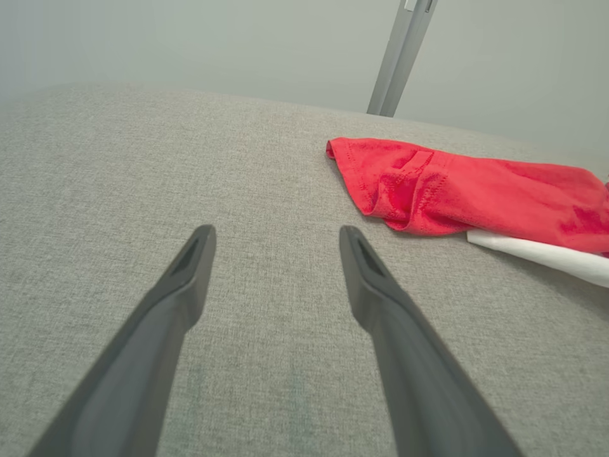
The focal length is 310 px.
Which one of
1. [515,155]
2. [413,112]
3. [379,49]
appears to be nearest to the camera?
[515,155]

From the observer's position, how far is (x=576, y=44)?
24.45 inches

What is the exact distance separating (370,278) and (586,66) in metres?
0.85

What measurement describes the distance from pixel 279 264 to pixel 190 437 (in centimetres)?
9.5

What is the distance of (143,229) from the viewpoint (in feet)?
0.60

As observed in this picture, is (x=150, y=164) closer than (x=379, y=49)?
Yes

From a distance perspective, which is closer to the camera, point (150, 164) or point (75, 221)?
point (75, 221)

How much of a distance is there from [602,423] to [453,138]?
0.30 meters

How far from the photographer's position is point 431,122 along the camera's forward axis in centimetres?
70.7

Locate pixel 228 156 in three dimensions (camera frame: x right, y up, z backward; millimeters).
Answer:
(-64, 61, -256)

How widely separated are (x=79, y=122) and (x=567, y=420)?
393mm

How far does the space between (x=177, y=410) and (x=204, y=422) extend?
0.040 ft

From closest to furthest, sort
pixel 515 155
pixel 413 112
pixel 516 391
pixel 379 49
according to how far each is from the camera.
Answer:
pixel 516 391
pixel 515 155
pixel 379 49
pixel 413 112

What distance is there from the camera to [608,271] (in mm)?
199

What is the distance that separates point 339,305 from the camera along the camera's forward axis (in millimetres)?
177

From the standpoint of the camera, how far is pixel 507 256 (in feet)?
0.77

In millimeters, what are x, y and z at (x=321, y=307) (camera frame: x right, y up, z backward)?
(9, -43, -174)

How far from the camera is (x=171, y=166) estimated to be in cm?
23.1

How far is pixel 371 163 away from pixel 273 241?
0.12 metres

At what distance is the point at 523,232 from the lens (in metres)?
0.22

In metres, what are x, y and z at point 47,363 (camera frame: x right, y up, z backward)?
(-0.114, -0.061, -0.125)

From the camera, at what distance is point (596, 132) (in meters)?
0.75
